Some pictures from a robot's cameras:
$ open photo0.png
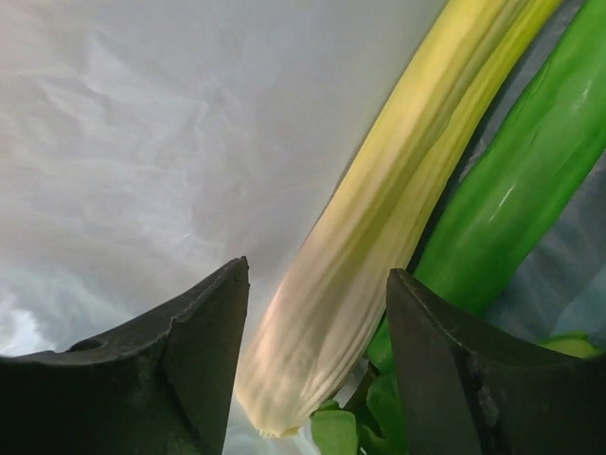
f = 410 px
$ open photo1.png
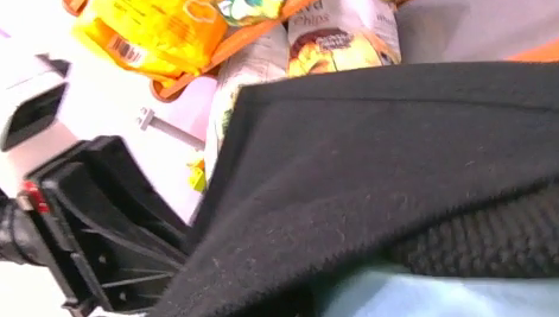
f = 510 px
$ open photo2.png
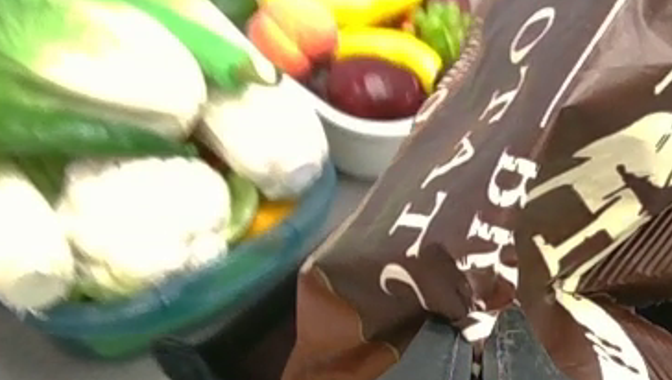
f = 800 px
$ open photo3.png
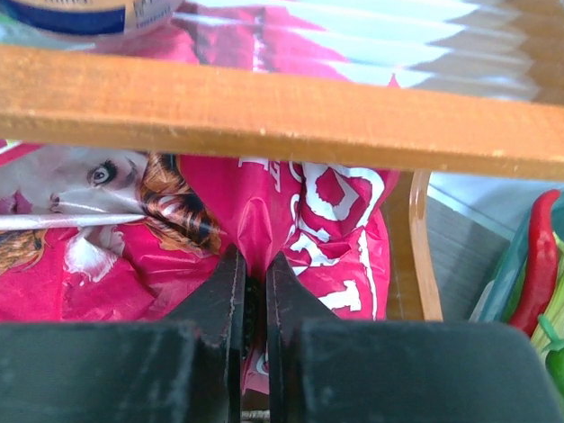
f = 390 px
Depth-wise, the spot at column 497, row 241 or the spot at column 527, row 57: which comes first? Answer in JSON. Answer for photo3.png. {"answer": "spot at column 527, row 57"}
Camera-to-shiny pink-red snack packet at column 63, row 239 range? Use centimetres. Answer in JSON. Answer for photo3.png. {"answer_cm": 13.3}
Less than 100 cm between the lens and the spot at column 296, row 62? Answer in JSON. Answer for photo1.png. {"answer": true}
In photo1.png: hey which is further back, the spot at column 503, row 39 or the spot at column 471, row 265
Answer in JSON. {"answer": "spot at column 503, row 39"}
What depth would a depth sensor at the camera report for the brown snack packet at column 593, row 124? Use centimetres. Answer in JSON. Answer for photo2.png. {"answer_cm": 11.7}
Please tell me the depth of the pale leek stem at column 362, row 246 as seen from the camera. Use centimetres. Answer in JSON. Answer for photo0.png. {"answer_cm": 15.7}
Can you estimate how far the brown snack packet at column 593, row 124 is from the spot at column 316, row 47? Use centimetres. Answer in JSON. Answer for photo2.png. {"answer_cm": 62.1}
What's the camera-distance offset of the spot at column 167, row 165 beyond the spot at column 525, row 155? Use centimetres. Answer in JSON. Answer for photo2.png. {"answer_cm": 44.1}
